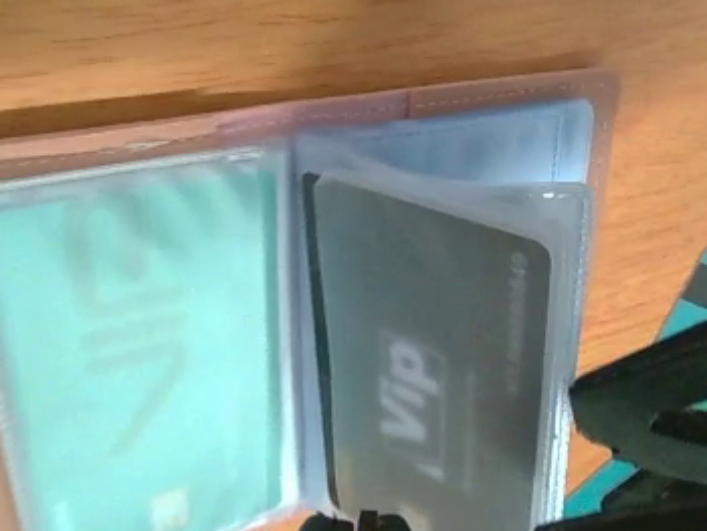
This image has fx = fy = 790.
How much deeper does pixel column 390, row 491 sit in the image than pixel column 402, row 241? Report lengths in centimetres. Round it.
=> roughly 3 cm
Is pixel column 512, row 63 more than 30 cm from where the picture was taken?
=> no
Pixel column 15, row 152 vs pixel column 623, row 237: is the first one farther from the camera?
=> no
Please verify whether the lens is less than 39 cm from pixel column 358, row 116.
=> yes
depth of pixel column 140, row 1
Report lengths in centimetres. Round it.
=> roughly 14 cm
